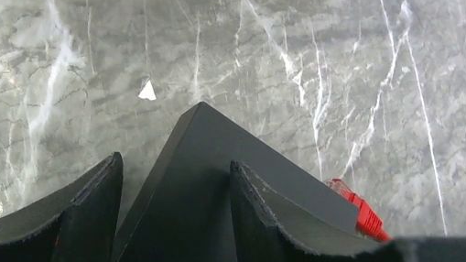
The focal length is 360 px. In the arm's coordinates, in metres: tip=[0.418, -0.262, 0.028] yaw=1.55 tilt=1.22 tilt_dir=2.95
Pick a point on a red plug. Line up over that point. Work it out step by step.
Red plug: pixel (369, 223)
Going straight down, the gripper lands at: (177, 167)
Error right in the image ≈ 0.117 m
Error up in the image ≈ -0.021 m
Image right, in the arm's axes = (cos(yaw), sin(yaw)) = (cos(1.55), sin(1.55)) = (0.021, 1.000)
Image up, in the arm's axes = (-sin(yaw), cos(yaw)) = (-1.000, 0.021)
Move = error right × image right + error up × image up = 0.117 × (0.021, 1.000) + (-0.021) × (-1.000, 0.021) = (0.023, 0.117) m
New position = tip + move = (0.418, -0.262) + (0.023, 0.117) = (0.441, -0.145) m
Distance to move = √(0.023² + 0.117²) = 0.119 m
Lined up to begin with (within 0.02 m)? 0.119 ≥ 0.02, so no
